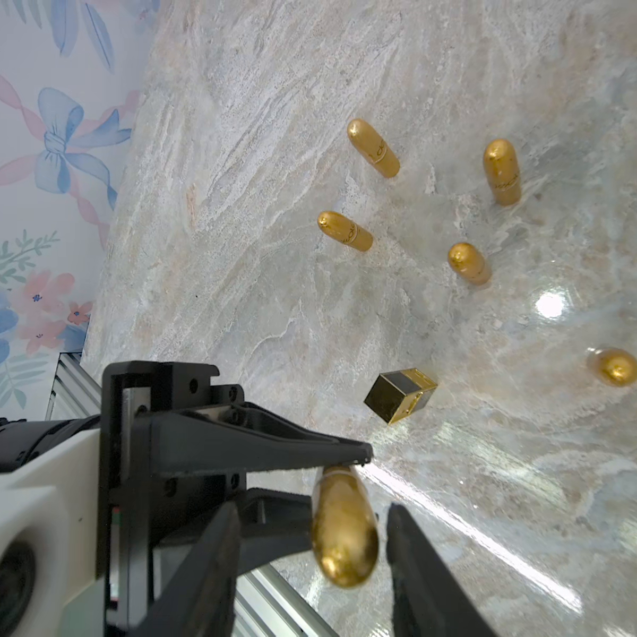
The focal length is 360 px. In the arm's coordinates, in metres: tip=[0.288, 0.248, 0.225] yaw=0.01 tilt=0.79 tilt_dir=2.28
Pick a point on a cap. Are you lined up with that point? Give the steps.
Cap: pixel (343, 535)
Spot straight below the gripper: (470, 419)
Offset right in the image ≈ 0.005 m, after correcting for the viewing angle (in raw pixels, the point is left of the landing spot)
Offset up in the image ≈ -0.003 m
Image right, in the arm's axes = (cos(yaw), sin(yaw)) = (cos(0.01), sin(0.01)) = (1.000, 0.010)
Image up, in the arm's axes = (-sin(yaw), cos(yaw)) = (-0.010, 1.000)
Move = offset right * image right + offset up * image up = 0.005 * (1.000, 0.010) + (-0.003) * (-0.010, 1.000) = (0.005, -0.003) m
Target = tip + move = (0.288, 0.248) + (0.005, -0.003) = (0.293, 0.245) m
Distance to move = sqrt(0.005^2 + (-0.003)^2) = 0.006 m
Lined up (within 0.02 m)? 0.006 < 0.02, so yes
